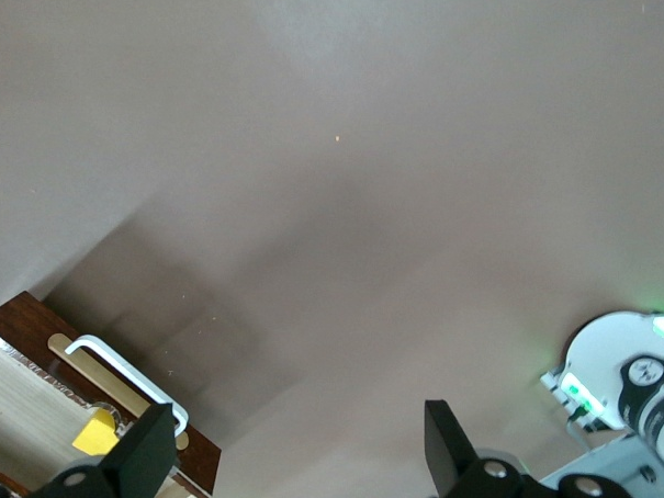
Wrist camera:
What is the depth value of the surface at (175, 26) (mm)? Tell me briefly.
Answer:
Around 495 mm.
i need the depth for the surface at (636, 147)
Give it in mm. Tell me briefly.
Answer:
564 mm.
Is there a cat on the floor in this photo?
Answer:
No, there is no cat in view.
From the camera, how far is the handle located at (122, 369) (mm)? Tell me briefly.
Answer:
It's about 478 mm away.
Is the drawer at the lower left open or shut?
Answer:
The drawer is open.
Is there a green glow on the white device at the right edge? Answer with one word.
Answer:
Yes
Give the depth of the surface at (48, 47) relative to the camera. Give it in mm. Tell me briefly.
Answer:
The camera is 497 mm from the surface at (48, 47).
